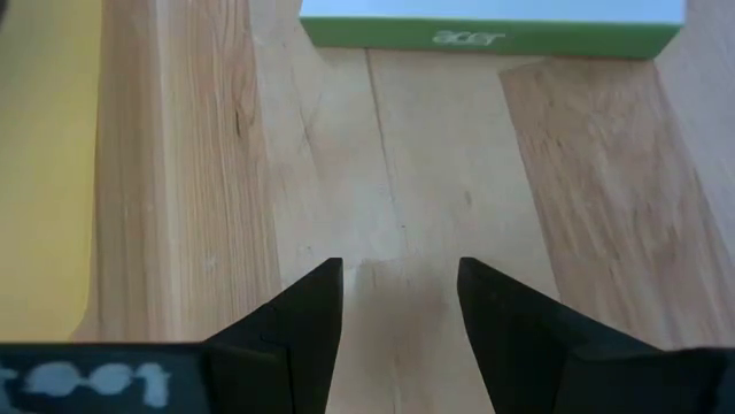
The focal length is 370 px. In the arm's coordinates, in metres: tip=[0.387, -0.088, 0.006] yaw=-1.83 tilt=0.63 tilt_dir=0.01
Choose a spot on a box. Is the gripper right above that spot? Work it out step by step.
Box: at (582, 28)
Where the gripper would land: (409, 278)
Offset right in the picture ≈ 0.056 m
Offset up in the picture ≈ 0.072 m
Picture right, in the arm's axes = (cos(yaw), sin(yaw)) = (cos(-1.83), sin(-1.83)) = (-0.256, -0.967)
Picture up, in the arm's axes = (-sin(yaw), cos(yaw)) = (0.967, -0.256)
Move = offset right · picture right + offset up · picture up = 0.056 · (-0.256, -0.967) + 0.072 · (0.967, -0.256) = (0.055, -0.073) m
Target = tip + move = (0.387, -0.088) + (0.055, -0.073) = (0.442, -0.161) m
Distance to move = √(0.055² + (-0.073)²) = 0.091 m
Lined up (within 0.02 m)? 0.091 ≥ 0.02, so no
